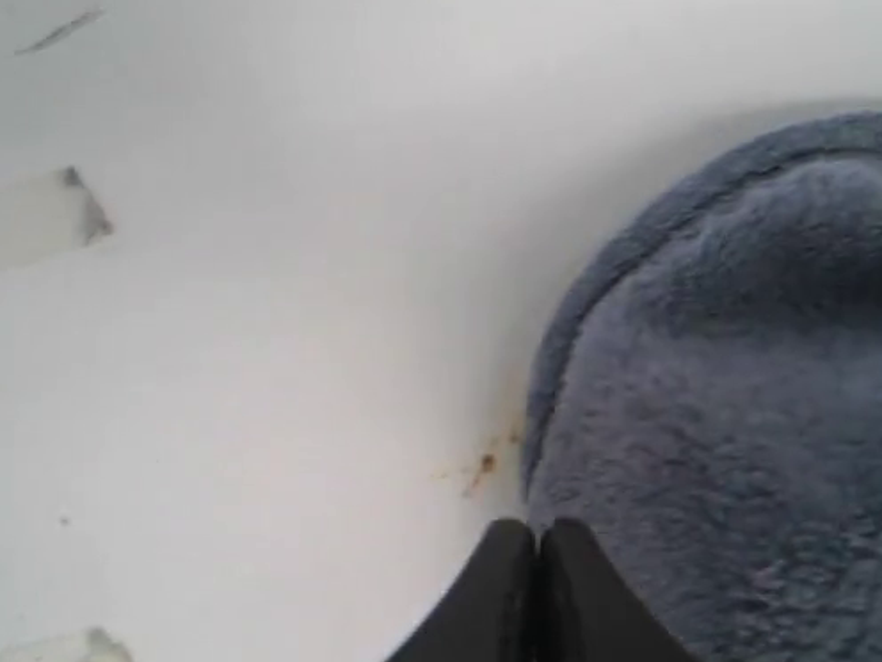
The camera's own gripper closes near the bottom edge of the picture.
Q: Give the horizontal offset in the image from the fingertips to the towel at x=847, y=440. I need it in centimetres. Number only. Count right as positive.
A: 4.8
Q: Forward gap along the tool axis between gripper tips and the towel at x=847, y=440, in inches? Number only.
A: 0.9
